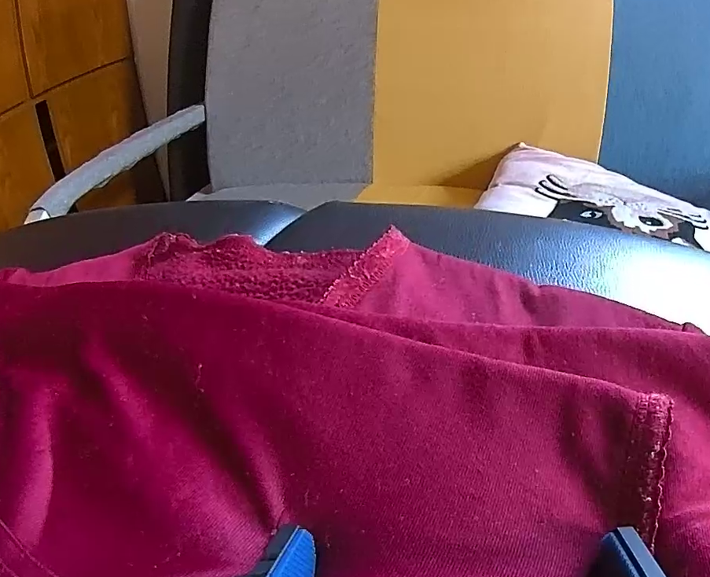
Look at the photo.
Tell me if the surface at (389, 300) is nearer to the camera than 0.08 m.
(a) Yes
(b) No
b
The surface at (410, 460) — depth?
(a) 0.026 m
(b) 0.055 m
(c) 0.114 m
c
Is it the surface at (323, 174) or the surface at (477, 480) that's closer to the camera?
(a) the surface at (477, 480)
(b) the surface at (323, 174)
a
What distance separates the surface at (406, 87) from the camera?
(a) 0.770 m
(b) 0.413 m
a
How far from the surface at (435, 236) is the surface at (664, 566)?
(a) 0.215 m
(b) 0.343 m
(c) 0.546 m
a
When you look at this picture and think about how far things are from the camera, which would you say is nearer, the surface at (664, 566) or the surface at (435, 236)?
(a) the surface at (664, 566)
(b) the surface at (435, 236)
a
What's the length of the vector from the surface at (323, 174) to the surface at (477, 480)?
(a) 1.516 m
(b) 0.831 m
b
